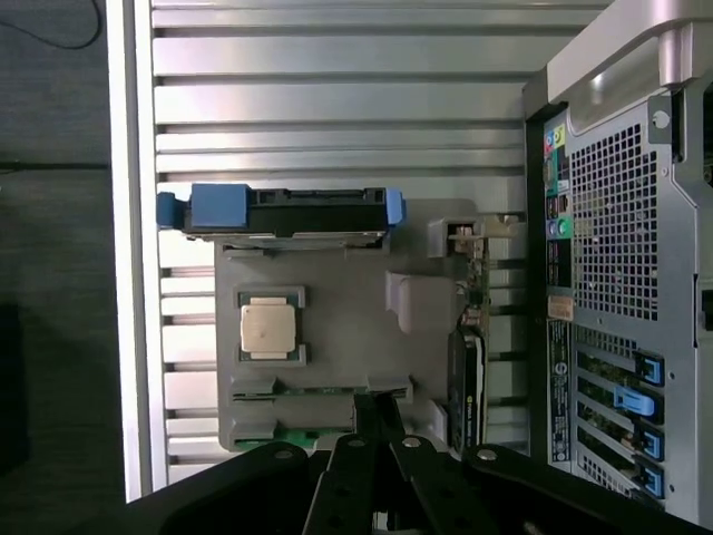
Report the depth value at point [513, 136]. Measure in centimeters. 37.3 centimeters
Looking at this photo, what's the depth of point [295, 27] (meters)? 0.365 meters
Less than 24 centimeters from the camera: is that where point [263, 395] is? no
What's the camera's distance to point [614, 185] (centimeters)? 26.7 centimeters
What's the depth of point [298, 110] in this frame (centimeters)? 36.6 centimeters
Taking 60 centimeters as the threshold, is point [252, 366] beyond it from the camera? no
